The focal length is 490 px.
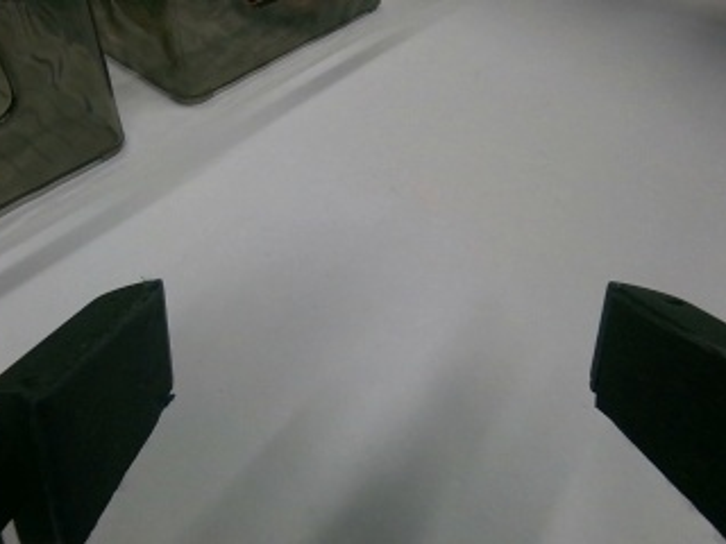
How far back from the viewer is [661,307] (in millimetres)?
81

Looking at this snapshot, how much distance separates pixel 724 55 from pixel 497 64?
157 millimetres

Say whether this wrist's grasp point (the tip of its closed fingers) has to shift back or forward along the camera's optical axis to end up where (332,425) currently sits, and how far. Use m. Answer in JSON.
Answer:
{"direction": "forward", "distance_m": 0.024}

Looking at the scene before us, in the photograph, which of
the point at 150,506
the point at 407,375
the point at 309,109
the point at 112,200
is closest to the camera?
the point at 150,506

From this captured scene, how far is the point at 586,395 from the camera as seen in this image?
155 mm

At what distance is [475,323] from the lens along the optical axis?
0.541 ft

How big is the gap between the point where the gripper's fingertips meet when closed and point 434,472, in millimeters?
53

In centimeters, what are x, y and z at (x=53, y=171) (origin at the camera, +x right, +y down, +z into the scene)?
(-11.1, -3.6, 17.0)

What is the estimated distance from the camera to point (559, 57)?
287 mm

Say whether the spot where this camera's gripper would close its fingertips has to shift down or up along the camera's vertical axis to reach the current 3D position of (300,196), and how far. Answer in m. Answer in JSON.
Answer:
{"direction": "up", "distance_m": 0.037}

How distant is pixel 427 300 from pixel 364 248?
0.030 m

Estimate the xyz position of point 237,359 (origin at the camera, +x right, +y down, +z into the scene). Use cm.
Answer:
(-3.8, 2.6, 14.5)

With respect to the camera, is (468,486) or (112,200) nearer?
(468,486)

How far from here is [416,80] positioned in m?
0.252

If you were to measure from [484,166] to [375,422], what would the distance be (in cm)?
12.7

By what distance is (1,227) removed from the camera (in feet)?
0.533

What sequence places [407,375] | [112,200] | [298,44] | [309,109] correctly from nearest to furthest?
[407,375]
[112,200]
[309,109]
[298,44]

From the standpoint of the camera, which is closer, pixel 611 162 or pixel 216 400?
pixel 216 400

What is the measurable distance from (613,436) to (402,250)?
8.8 cm

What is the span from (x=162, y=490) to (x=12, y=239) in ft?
0.339

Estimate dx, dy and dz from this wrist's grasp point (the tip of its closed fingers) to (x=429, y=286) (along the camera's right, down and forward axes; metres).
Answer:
(0.019, -0.003, 0.058)

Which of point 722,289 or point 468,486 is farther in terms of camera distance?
point 722,289

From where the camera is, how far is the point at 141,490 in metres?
0.120

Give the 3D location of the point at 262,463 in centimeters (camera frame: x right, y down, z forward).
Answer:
(-2.7, 5.1, 12.9)

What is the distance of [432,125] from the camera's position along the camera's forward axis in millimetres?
231

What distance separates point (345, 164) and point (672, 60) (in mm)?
231

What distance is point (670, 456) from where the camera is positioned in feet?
0.253
